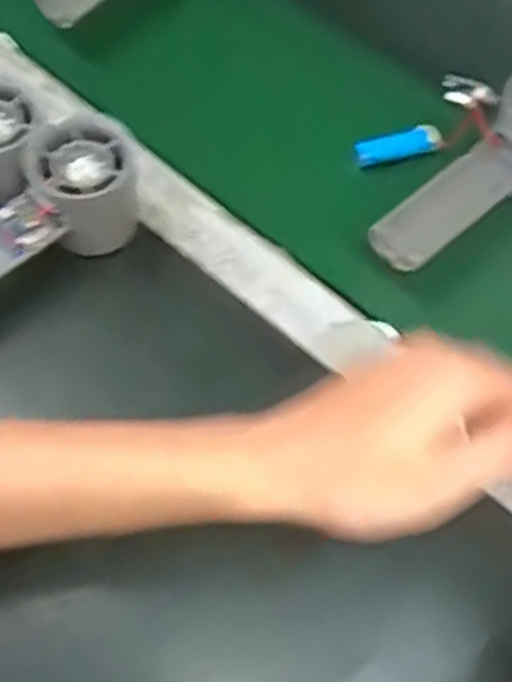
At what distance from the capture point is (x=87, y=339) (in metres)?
0.421

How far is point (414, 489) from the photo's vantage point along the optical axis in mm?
272

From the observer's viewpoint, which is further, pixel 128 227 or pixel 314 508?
pixel 128 227

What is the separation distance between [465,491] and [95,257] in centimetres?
25.0

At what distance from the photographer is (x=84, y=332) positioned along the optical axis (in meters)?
0.421

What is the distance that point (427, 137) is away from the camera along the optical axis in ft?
1.588

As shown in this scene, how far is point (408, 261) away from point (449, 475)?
181 millimetres

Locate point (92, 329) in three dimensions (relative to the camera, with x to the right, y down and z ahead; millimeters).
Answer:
(-94, -6, 422)

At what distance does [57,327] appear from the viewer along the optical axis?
16.54 inches

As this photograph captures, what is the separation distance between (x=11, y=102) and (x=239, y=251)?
0.149 m

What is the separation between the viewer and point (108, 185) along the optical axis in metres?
0.394

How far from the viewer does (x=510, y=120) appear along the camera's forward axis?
455 millimetres

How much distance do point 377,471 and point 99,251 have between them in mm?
227

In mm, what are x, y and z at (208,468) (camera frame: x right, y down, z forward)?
(-19, 50, 283)

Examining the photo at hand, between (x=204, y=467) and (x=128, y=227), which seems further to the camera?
(x=128, y=227)

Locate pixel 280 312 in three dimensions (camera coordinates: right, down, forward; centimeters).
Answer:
(1.3, -1.5, 41.9)

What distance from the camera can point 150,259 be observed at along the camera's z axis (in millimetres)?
428

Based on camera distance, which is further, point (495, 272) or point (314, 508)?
point (495, 272)

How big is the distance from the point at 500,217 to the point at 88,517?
0.331 meters

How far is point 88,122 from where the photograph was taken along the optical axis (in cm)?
40.7

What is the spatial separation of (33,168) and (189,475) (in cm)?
20.9
